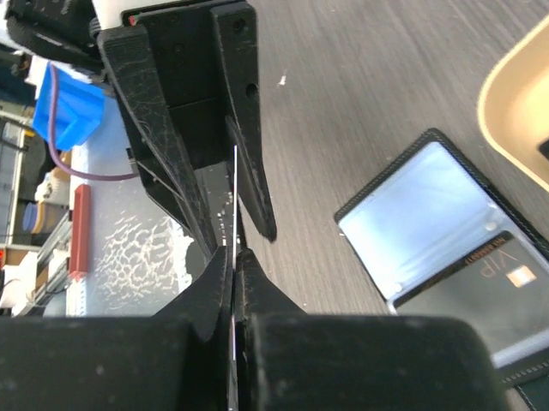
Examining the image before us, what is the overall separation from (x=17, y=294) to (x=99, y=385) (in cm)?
112.4

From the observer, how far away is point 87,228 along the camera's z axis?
747 mm

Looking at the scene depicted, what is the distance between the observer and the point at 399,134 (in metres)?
0.30

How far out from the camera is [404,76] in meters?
0.30

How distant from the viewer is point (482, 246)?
0.763 feet

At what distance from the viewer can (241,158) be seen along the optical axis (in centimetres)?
20.4

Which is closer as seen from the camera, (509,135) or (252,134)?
(252,134)

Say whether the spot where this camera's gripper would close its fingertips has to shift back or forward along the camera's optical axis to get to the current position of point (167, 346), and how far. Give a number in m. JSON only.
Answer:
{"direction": "back", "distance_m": 0.115}

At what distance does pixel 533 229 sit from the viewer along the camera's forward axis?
0.746ft

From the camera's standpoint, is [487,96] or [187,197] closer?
[187,197]

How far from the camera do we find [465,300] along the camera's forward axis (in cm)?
23.2

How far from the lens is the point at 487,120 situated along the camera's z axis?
217mm

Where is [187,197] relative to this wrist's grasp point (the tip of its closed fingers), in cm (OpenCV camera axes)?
(-2.8, -2.4, 3.8)

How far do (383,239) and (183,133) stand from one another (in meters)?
0.16

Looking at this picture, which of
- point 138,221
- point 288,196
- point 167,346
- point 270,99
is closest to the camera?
point 167,346

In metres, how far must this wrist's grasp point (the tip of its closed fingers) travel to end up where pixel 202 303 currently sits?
0.06

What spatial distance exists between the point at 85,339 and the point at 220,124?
0.21 m

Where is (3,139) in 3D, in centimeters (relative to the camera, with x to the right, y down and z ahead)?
(-270.8, -66.0, 346.1)

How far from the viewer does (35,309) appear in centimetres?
92.3

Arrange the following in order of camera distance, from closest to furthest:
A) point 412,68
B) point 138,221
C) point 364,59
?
point 412,68, point 364,59, point 138,221

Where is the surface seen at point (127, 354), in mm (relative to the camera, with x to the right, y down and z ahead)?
(-12, 13, 30)

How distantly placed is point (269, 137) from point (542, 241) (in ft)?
0.85

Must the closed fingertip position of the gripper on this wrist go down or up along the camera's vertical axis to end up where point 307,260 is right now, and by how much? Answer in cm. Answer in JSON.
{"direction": "down", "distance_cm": 3.0}

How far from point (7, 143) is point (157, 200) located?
415.6 centimetres

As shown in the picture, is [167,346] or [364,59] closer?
[167,346]

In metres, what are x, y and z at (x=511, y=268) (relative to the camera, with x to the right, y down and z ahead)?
(0.132, 0.035, 0.219)

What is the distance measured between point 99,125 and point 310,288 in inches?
27.73
